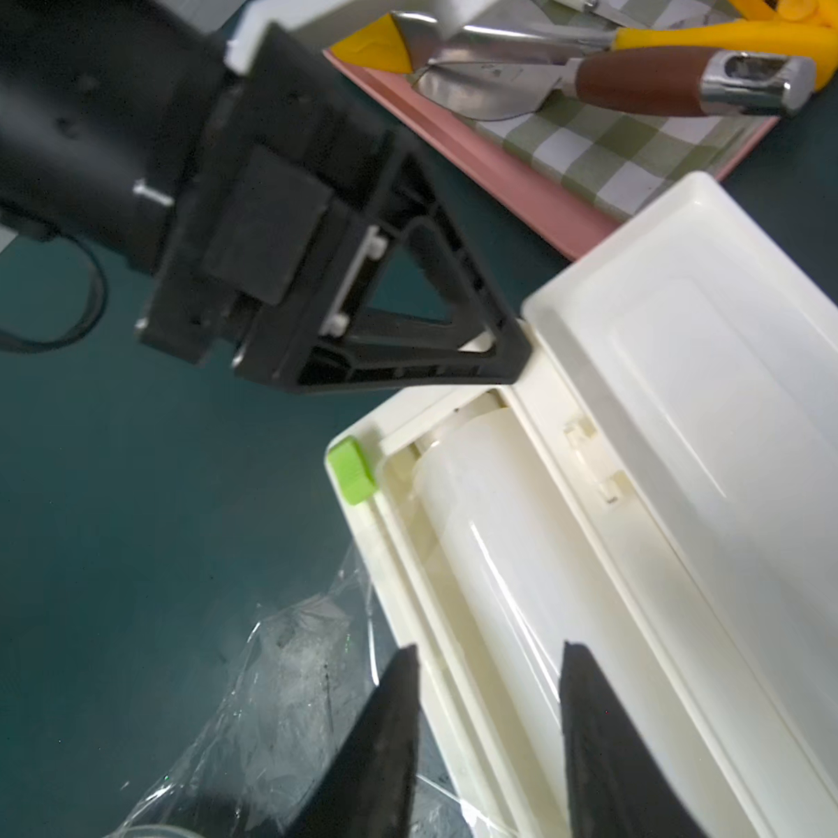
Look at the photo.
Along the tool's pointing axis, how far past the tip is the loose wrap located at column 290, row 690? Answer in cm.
Estimated 9.7 centimeters.
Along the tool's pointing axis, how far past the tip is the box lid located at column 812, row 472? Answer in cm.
Estimated 6.1 centimeters.
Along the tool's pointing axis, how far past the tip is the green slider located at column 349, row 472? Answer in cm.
Estimated 8.5 centimeters.
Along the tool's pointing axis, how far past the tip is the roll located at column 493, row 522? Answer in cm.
Estimated 7.7 centimeters.
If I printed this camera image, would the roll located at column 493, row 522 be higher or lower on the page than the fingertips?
In the camera image, the roll located at column 493, row 522 appears higher than the fingertips.
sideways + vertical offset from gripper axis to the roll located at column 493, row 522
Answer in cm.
The gripper should go 0.3 centimeters right and 2.3 centimeters down.
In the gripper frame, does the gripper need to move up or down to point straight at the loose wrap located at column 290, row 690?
You'd move down.
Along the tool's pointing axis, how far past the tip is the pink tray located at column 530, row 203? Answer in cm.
Estimated 24.3 centimeters.
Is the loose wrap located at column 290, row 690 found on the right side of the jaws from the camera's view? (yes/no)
No.
